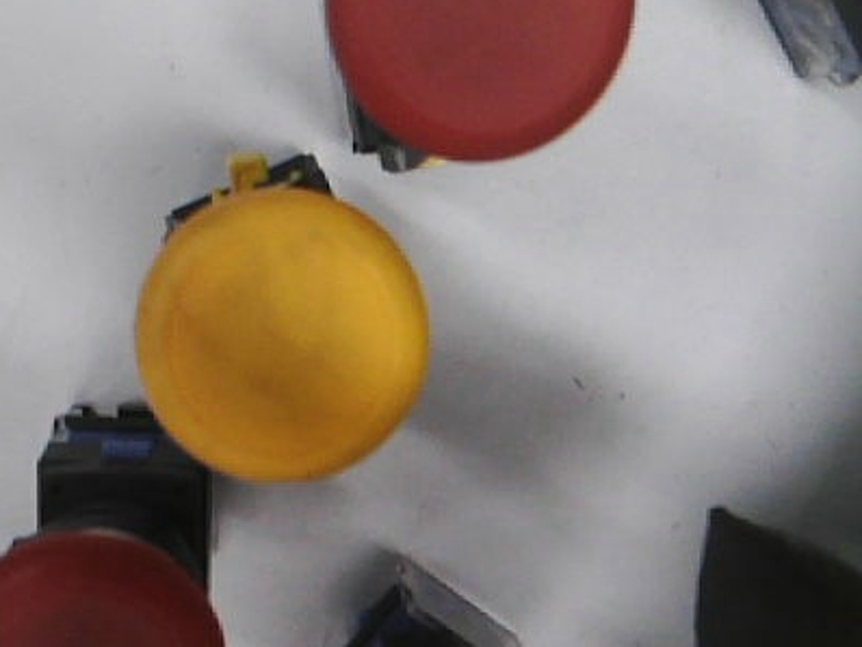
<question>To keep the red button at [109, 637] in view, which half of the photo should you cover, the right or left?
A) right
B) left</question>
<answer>A</answer>
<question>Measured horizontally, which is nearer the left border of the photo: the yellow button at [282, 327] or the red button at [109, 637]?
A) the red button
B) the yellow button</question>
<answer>A</answer>
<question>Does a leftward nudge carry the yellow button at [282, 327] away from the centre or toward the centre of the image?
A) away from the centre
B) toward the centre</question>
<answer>A</answer>
